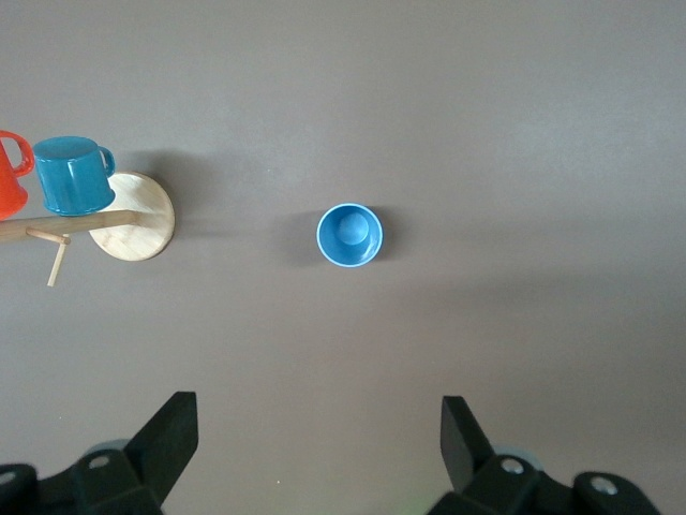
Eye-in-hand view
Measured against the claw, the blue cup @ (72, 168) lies left.
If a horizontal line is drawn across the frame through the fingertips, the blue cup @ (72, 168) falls above it.
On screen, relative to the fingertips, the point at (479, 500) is lower.
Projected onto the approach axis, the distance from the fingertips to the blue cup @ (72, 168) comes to 0.298 m.
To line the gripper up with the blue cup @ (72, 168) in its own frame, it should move 0.289 m to the left and 0.138 m up.
